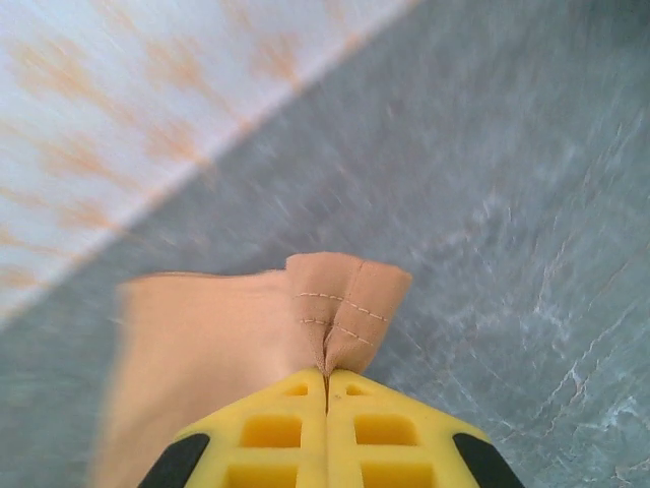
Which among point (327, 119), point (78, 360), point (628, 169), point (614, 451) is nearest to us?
point (614, 451)

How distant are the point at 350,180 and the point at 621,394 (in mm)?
249

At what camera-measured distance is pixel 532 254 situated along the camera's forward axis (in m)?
0.284

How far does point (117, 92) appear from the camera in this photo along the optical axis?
349 mm

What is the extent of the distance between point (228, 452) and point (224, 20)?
1.188 feet

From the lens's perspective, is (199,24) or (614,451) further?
(199,24)

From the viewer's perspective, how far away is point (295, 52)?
38.8 centimetres

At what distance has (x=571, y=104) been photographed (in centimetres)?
29.7

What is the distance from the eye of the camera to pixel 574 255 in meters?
0.273

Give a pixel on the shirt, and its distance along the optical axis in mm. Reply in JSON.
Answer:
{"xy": [224, 346], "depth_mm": 373}

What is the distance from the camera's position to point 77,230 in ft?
1.528

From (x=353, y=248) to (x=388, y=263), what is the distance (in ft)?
0.112

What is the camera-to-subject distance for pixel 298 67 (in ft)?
1.320

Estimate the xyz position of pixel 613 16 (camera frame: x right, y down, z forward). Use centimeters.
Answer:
(21.7, -17.0, 30.0)

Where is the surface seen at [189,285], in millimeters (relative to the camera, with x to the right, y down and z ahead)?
(-145, 46, 410)

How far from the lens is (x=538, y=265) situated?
0.920 feet

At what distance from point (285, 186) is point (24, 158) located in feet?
0.794

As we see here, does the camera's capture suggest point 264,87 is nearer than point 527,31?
No
